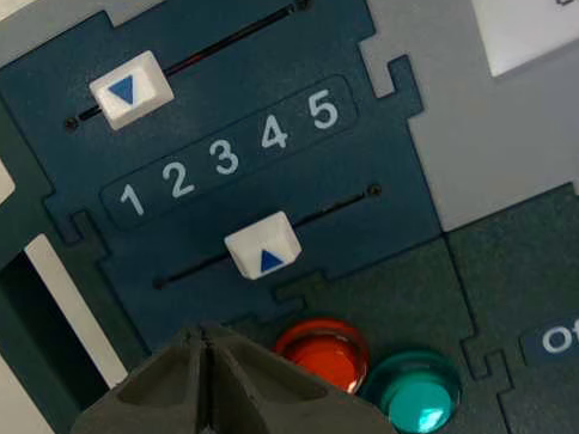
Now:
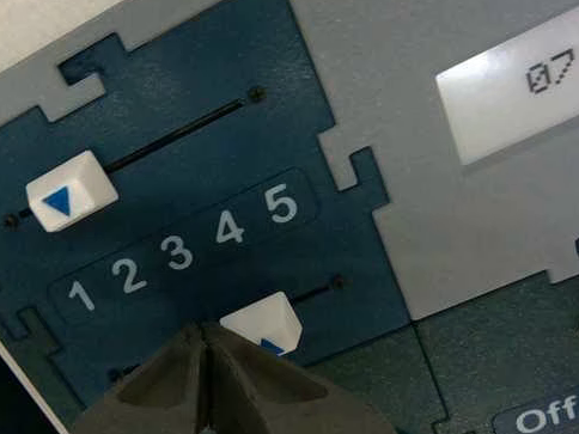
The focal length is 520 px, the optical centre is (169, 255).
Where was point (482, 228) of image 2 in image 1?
[511, 138]
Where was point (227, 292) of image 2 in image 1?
[270, 198]
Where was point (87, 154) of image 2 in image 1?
[148, 55]
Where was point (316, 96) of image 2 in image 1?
[358, 5]
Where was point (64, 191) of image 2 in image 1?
[129, 80]
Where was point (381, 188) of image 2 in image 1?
[416, 96]
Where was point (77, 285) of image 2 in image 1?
[128, 188]
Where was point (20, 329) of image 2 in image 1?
[73, 233]
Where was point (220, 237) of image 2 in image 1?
[265, 142]
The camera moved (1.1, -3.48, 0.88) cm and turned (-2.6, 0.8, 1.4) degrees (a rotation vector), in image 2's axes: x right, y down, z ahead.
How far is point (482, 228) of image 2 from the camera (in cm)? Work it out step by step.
In image 1: (511, 138)
Lens distortion: small
Without the rotation = (511, 138) rotated by (2.6, -0.8, -1.4) degrees = (501, 106)
Parallax in y = 106 - 228 = -122 px
Pixels from centre = 106 - 255 = -149 px
Depth = (focal length * move down - pixels from centre * move ahead) / parallax = (520 * (-3.48) - (-149) * 0.88) / (-122) = (-1809.6 - (-131.12)) / (-122) = -1678.48 / (-122) = 13.8 cm
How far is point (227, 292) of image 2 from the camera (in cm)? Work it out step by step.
In image 1: (270, 198)
Lens distortion: small
Without the rotation = (270, 198) rotated by (2.6, -0.8, -1.4) degrees = (261, 172)
Parallax in y = 172 - 292 = -120 px
Pixels from centre = 172 - 255 = -83 px
Depth = (focal length * move down - pixels from centre * move ahead) / parallax = (520 * (-3.48) - (-83) * 0.88) / (-120) = (-1809.6 - (-73.04)) / (-120) = -1736.56 / (-120) = 14.5 cm
